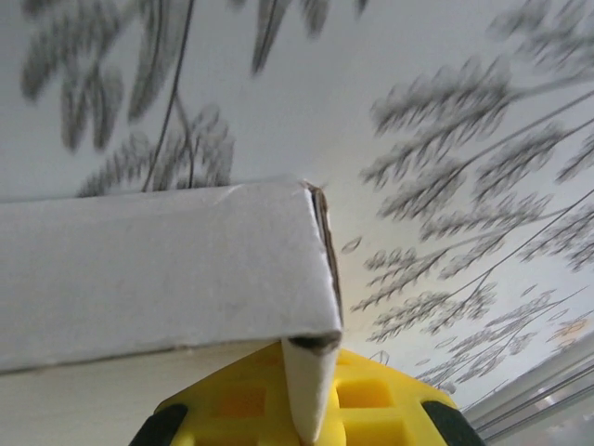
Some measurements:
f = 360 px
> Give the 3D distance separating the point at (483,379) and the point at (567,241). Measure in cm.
It's about 8.8 centimetres.
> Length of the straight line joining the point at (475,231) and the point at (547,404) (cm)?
18.9 centimetres or so.
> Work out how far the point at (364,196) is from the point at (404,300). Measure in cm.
Close to 3.9 centimetres.
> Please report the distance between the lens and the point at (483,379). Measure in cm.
About 14.7 centimetres.
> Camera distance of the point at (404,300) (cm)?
Maybe 8.9 centimetres.
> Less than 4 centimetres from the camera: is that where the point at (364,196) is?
No.
